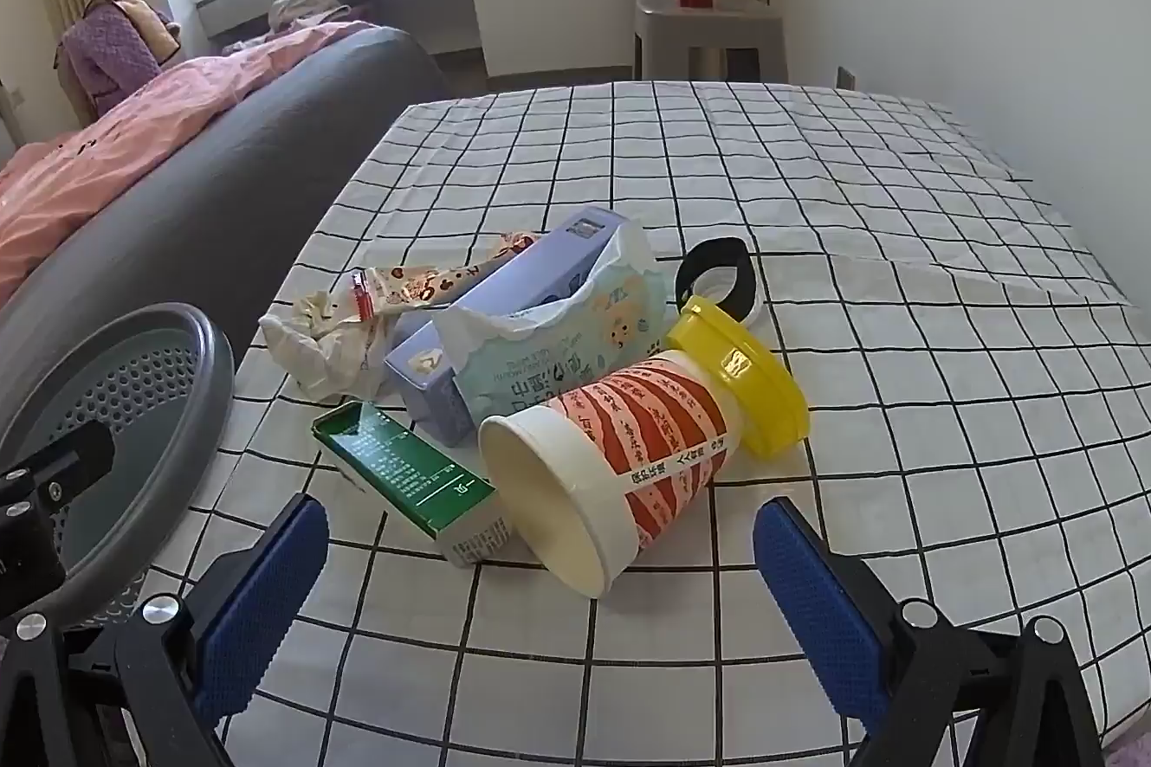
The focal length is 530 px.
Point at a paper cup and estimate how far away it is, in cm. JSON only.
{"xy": [591, 473], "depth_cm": 15.4}
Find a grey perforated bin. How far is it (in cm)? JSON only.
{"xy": [153, 375], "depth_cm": 37.5}
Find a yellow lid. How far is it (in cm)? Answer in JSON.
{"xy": [716, 339], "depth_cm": 18.9}
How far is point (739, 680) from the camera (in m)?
0.15
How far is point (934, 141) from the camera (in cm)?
42.5
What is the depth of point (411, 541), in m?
0.21
